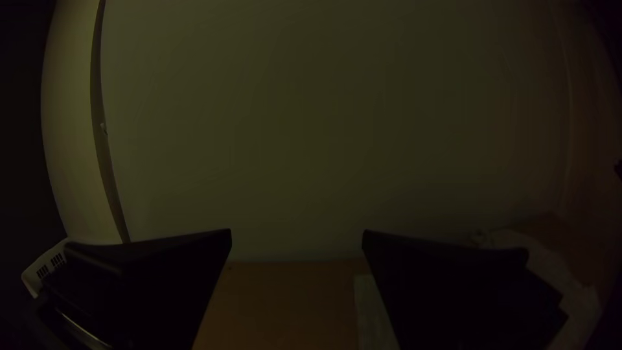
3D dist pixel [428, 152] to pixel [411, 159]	5.1 cm
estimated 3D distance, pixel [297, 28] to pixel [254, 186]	36.3 cm
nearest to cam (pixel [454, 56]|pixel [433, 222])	Pixel [454, 56]
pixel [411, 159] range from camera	46.6 cm
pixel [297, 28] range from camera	39.6 cm
